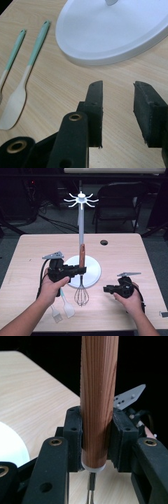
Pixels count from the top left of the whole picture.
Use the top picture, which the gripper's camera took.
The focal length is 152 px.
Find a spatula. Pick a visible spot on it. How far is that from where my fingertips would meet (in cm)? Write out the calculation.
Where the fingertips would meet: at (117, 95), depth ≈ 11.2 cm
Spatula: at (23, 84), depth ≈ 24.2 cm
Forward = object depth - fingertip depth = 24.2 - 11.2 = 13.0 cm
Right of the fingertips ≈ -13.9 cm
Down from the fingertips ≈ -0.8 cm
Straight-line distance = √(forward² + right² + down²) = √(13.0² + (-13.9)² + (-0.8)²) = 19.0 cm
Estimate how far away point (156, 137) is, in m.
0.077
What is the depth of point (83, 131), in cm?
6.1
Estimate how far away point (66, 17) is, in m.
0.257
